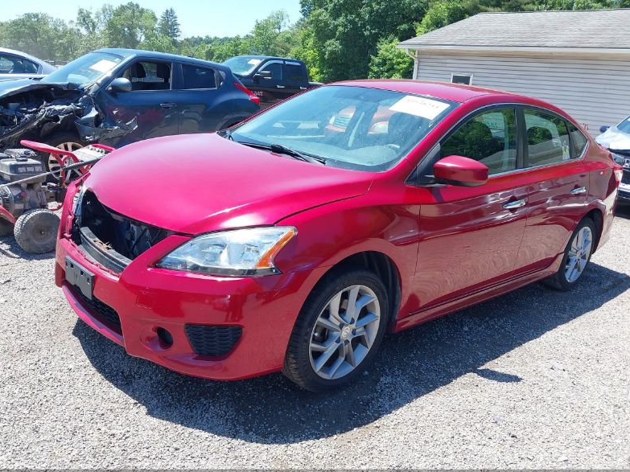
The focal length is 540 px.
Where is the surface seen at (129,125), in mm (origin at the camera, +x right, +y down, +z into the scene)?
(-2279, -1368, 6703)

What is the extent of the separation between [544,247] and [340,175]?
2.14 m

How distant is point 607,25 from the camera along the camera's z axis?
16.9m

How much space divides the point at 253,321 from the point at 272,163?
1.04 m

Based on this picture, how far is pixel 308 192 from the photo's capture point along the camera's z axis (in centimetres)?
281

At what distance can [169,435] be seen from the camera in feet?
8.56

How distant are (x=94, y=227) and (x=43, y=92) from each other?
14.9 ft

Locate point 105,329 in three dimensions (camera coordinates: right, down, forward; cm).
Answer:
(-109, 48, 284)

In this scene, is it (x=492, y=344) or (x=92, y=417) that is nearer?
(x=92, y=417)

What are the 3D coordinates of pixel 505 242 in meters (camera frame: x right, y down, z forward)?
(1.34, 0.04, 3.82)

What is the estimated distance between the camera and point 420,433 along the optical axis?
2828 millimetres

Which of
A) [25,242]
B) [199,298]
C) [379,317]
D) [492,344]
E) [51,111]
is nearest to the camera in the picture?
[199,298]

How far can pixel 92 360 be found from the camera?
3.16m

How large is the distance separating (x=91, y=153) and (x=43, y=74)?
610cm

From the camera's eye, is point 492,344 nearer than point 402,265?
No

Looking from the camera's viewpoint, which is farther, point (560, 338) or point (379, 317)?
point (560, 338)

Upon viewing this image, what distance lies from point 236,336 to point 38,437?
999 mm

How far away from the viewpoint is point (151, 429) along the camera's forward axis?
2.63 m

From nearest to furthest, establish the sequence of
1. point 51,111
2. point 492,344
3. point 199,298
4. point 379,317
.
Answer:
point 199,298
point 379,317
point 492,344
point 51,111

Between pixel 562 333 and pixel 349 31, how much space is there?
39.4 metres

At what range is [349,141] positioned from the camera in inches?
139

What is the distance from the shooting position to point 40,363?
3089 mm

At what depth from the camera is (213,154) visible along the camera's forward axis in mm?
3383
